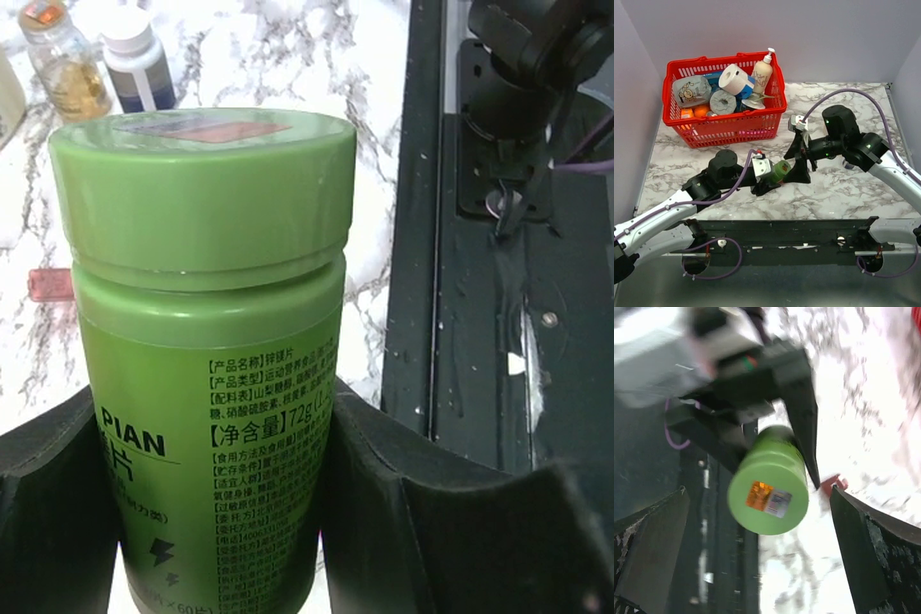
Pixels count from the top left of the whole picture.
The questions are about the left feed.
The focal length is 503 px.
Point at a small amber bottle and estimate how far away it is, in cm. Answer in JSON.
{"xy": [64, 57], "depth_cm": 41.3}
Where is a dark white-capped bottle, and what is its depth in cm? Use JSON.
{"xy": [136, 57], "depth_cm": 40.0}
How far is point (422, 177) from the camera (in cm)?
41.9
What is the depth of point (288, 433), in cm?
8.7
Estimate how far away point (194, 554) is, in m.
0.094
